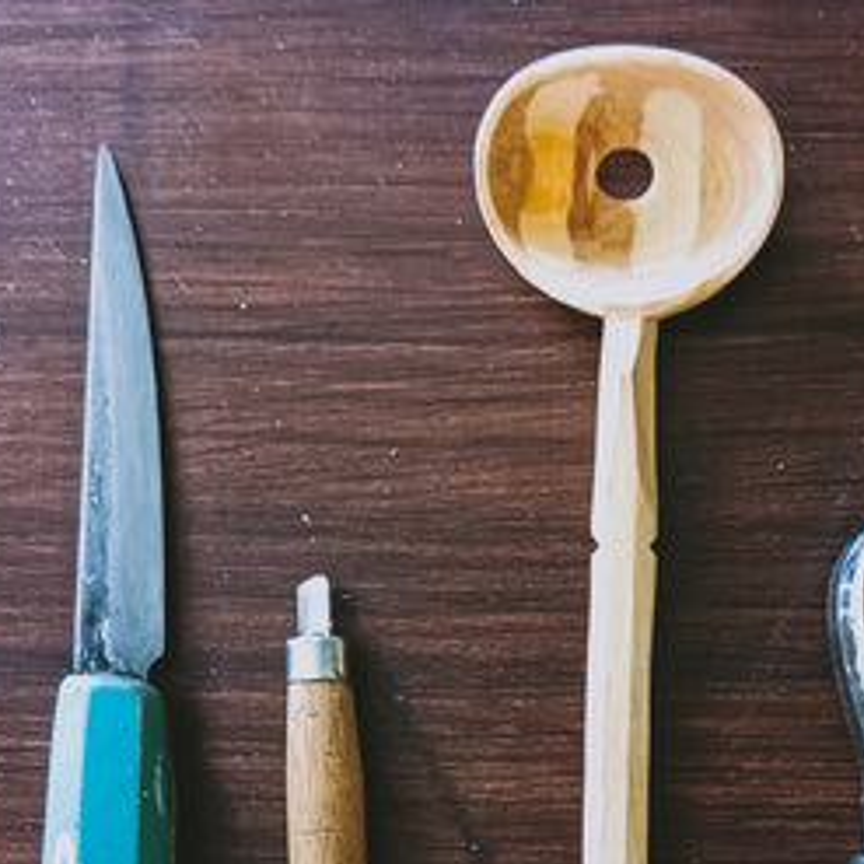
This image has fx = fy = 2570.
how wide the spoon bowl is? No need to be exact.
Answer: 5 centimetres
